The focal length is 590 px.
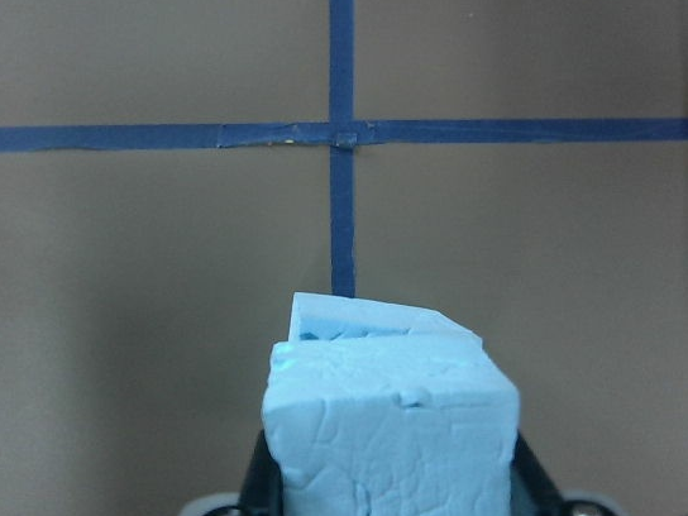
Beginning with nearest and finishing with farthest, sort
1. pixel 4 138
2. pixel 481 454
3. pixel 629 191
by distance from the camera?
pixel 481 454
pixel 4 138
pixel 629 191

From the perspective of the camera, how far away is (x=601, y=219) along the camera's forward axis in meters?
0.256

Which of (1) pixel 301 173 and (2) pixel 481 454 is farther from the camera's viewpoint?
(1) pixel 301 173

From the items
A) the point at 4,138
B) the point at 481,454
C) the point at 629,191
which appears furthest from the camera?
the point at 629,191

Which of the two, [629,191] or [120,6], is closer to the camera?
[120,6]

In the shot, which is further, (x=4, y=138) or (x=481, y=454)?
(x=4, y=138)

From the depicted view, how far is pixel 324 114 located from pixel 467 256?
8.5 cm

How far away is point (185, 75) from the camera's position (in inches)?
9.27

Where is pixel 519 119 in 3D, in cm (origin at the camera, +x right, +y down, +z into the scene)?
(7.5, -5.9, 25.0)

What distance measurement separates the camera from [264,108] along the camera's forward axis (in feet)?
0.785

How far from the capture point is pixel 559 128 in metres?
0.252

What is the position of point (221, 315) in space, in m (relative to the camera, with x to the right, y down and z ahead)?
(-0.051, 0.024, 0.243)

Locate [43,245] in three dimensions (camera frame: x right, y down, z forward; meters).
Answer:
(-0.120, -0.005, 0.234)

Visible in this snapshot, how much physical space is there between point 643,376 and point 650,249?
0.057 meters

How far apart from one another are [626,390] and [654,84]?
13.5cm

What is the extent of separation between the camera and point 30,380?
237 mm

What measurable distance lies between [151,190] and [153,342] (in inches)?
2.44

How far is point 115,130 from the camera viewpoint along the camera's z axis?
234 mm

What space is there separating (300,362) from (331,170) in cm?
11.2

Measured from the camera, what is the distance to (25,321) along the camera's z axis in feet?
0.773

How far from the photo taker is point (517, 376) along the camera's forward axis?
0.257m

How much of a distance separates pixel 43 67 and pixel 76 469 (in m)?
0.163

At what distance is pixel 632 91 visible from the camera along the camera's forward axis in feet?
0.833
